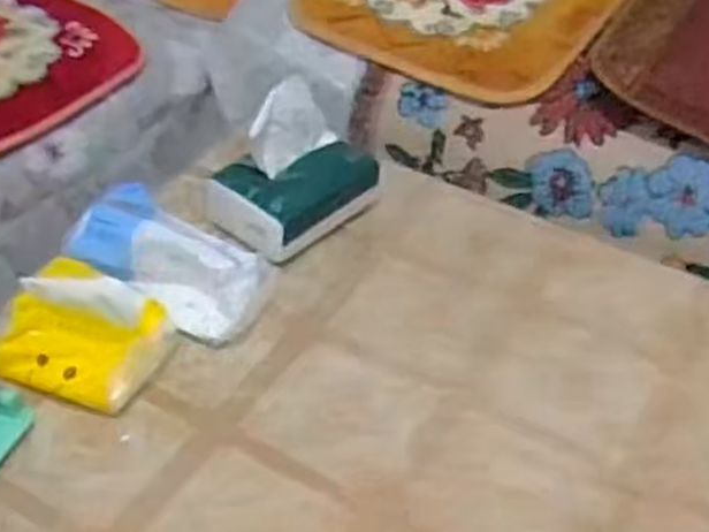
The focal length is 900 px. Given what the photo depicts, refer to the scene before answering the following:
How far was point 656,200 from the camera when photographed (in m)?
1.031

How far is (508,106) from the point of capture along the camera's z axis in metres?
1.098

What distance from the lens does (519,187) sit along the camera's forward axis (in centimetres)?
109.4

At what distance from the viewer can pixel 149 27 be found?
3.926 ft

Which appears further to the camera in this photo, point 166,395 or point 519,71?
point 519,71

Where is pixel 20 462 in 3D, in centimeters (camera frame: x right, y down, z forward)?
(-21.2, 12.5, 56.2)

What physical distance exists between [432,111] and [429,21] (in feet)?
0.434

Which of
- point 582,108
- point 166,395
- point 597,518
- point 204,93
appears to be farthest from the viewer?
point 204,93

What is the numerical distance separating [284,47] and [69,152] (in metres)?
0.334

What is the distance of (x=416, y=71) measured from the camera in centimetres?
113.6

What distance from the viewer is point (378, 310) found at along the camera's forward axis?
0.670 m

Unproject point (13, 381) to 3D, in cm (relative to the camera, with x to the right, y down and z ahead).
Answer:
(-22.7, 7.7, 59.0)

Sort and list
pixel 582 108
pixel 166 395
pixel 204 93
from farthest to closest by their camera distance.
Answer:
pixel 204 93 > pixel 582 108 > pixel 166 395

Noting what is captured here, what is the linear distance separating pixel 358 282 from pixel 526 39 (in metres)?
0.568

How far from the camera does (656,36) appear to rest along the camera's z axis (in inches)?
43.79

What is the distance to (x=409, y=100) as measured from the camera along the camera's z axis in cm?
114.0

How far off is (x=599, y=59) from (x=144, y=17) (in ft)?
1.940

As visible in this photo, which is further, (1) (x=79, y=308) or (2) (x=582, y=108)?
(2) (x=582, y=108)

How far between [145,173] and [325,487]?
712mm

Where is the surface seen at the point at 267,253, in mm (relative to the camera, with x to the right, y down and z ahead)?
(-68, -9, 696)

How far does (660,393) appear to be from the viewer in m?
0.618

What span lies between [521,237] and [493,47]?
0.451 m

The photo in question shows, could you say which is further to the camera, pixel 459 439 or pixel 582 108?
pixel 582 108
